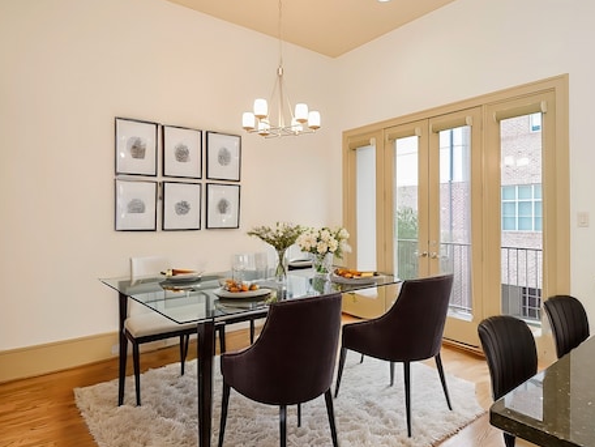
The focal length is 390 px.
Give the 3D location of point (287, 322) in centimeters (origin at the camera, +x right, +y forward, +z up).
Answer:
(-4, 174, -44)

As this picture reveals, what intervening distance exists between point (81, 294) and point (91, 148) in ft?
4.15

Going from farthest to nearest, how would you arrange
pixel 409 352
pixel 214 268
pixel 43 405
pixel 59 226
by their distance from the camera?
pixel 214 268
pixel 59 226
pixel 43 405
pixel 409 352

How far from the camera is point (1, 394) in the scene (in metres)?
2.94

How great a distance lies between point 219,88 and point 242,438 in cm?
336

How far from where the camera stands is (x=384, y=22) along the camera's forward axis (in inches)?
167

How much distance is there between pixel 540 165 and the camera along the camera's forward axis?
10.5ft

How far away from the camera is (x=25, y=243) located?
3231mm

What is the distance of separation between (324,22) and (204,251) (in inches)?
109

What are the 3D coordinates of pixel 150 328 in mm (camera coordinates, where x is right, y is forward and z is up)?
(-942, 2575, -679)

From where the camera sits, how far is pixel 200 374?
73.7 inches

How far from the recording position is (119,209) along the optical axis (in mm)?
3609

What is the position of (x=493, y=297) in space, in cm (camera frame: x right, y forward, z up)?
(181, 350, -68)

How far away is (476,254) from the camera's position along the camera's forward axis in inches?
142

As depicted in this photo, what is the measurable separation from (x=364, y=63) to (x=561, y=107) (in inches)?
95.9

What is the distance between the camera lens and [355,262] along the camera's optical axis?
4939 mm

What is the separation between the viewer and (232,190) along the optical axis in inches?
168

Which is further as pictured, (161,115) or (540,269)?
(161,115)

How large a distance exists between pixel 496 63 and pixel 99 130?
141 inches

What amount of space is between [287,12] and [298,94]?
3.32 feet

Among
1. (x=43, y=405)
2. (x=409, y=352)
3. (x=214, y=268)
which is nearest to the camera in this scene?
(x=409, y=352)

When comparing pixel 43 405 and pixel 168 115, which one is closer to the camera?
pixel 43 405

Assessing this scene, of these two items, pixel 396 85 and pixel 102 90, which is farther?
pixel 396 85
